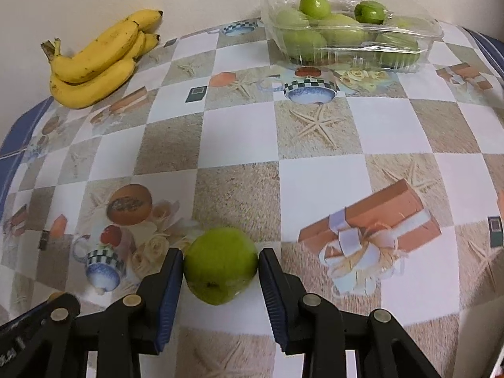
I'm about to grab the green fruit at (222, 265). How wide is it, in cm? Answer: 4.0 cm
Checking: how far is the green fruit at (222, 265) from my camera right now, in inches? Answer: 4.3 in
